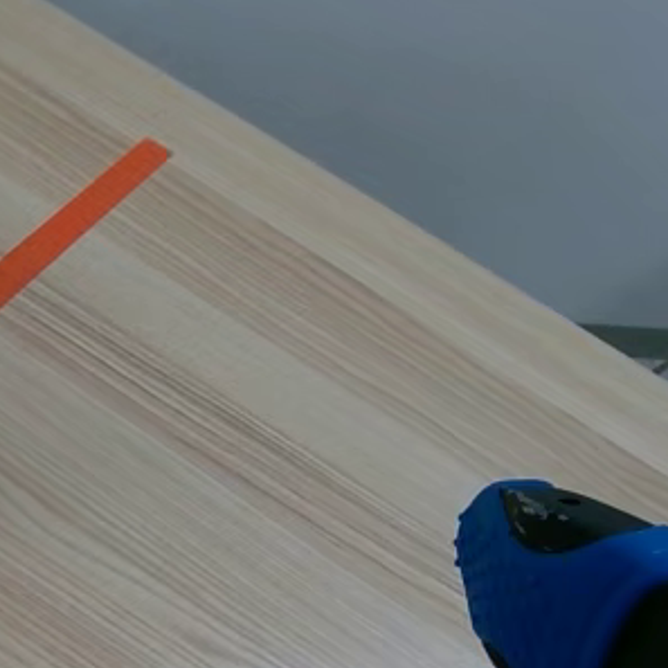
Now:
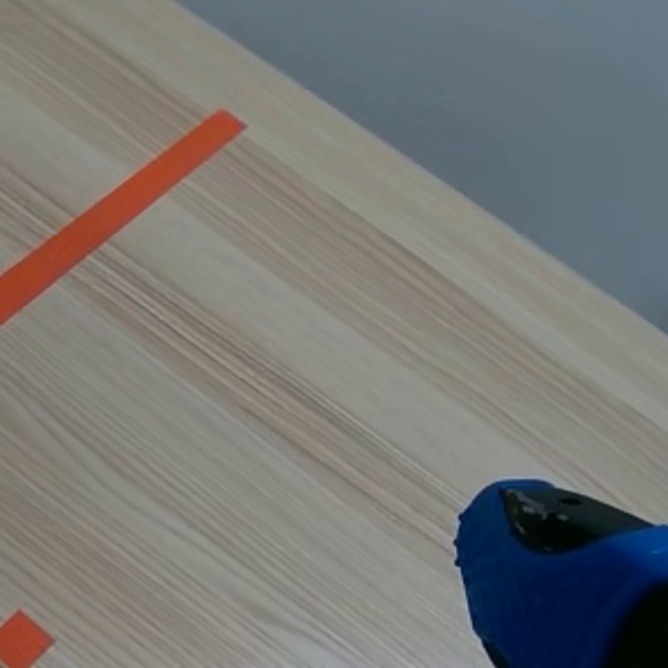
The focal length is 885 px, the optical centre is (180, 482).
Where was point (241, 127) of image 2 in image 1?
[168, 155]
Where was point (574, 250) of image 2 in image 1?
[518, 248]
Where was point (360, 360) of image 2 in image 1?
[294, 383]
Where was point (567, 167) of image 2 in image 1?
[505, 168]
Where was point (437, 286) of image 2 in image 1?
[368, 304]
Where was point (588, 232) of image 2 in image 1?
[530, 230]
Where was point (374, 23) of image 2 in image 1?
[305, 37]
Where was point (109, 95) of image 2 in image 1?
[32, 130]
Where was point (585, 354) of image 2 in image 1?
[518, 362]
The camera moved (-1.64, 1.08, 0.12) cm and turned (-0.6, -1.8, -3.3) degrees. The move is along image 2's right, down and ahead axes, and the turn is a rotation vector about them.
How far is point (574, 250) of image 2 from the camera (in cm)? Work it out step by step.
Same point in image 1: (518, 248)
Lens distortion: small
Without the rotation = (518, 248) rotated by (0.6, 1.8, 3.3) degrees = (565, 256)
Parallax in x = 565 − 574 = -9 px, too small to triangulate
Estimated depth ≈ 133.1 cm
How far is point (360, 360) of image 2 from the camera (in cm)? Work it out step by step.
Same point in image 1: (294, 383)
Lens distortion: small
Without the rotation = (294, 383) rotated by (0.6, 1.8, 3.3) degrees = (328, 381)
Parallax in x = 328 − 360 = -32 px
Pixels from centre = 328 − 180 = 148 px
Depth = (focal length × move right − pixels from centre × move ahead) / parallax = (885 × (-1.64) − 148 × 0.12) / (-32) = (-1451.4 − 17.76) / (-32) = -1469.16 / (-32) = 45.9 cm
